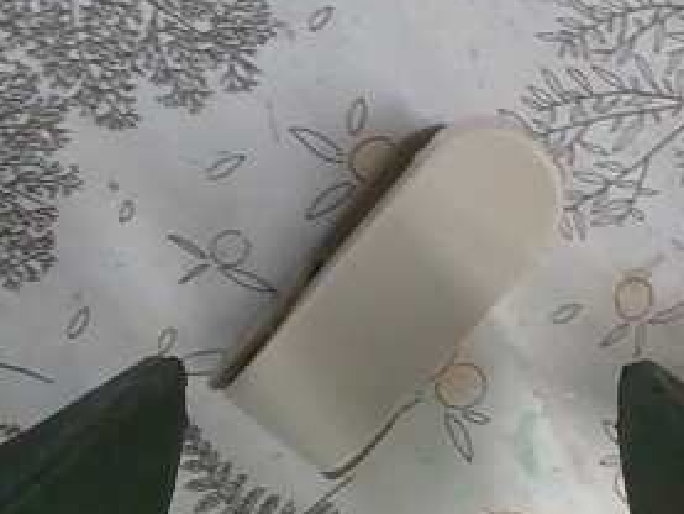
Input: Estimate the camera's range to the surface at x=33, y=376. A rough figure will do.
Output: Approximately 17 cm.
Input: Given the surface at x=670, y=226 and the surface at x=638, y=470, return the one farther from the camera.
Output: Probably the surface at x=670, y=226.
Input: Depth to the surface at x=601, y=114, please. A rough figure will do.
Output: I'd estimate 19 cm.
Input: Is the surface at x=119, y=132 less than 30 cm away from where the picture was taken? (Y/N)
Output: Y
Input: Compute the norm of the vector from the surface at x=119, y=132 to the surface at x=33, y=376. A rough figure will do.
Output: About 5 cm.
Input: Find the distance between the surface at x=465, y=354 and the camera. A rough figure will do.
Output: Roughly 18 cm from the viewpoint.
